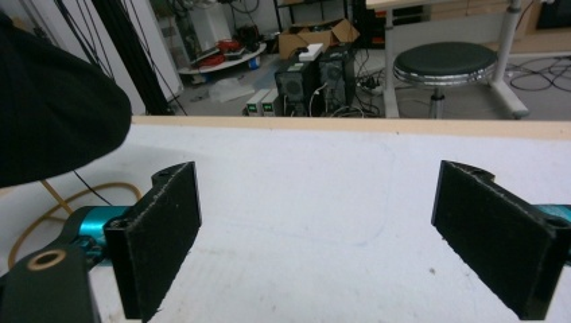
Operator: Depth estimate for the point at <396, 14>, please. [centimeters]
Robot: About 238.8 cm.
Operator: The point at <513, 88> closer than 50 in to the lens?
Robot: Nope.
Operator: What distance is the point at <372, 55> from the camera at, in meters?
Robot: About 2.516 m.
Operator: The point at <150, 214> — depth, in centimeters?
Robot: About 7.0 cm.
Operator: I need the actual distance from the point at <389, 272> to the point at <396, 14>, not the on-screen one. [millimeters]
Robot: About 2636 mm.
